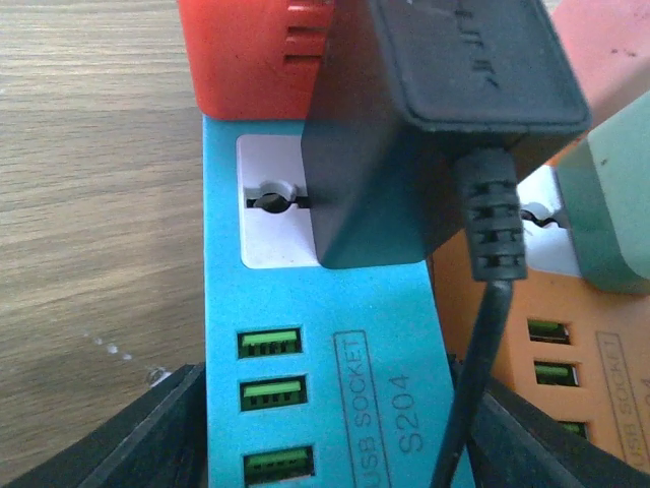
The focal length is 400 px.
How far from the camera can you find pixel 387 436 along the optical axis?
7.4 centimetres

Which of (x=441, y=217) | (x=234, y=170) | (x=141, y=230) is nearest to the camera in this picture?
(x=441, y=217)

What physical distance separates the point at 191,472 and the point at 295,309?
4.2 centimetres

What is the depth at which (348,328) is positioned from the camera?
8.0 centimetres

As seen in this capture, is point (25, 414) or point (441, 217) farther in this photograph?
point (25, 414)

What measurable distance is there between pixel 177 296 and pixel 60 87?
76 millimetres

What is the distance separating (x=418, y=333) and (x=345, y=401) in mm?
20

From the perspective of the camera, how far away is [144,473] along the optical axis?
0.070m

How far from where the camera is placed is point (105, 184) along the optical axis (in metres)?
0.113

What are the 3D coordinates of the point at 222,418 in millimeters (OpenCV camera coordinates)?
(-18, 30, 70)

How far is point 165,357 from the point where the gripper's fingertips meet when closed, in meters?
0.041

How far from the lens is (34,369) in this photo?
0.092 metres

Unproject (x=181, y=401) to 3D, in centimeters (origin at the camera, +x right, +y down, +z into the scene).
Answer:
(-2.8, 3.0, 7.8)

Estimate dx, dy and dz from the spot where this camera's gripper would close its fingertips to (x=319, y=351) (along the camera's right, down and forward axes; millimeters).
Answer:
(-2, -14, -18)

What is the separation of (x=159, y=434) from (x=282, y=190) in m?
0.054

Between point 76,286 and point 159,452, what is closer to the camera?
point 159,452

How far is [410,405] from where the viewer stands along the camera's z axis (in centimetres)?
7.7

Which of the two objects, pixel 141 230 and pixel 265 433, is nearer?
pixel 265 433

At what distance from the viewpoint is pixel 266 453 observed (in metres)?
0.070

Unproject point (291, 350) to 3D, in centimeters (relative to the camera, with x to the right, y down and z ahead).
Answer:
(-0.6, 2.0, 7.9)

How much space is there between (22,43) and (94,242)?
0.241 feet

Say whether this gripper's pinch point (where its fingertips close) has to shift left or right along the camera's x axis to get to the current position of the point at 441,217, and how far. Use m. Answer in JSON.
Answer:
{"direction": "right", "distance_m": 0.019}

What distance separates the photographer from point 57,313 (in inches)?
3.84

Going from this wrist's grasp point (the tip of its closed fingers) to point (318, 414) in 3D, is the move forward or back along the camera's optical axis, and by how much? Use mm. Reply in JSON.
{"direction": "back", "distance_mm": 22}

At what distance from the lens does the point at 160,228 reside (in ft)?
0.367

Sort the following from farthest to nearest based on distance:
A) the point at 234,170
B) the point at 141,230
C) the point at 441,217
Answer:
the point at 141,230
the point at 234,170
the point at 441,217

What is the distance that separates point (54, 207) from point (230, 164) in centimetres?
5.7
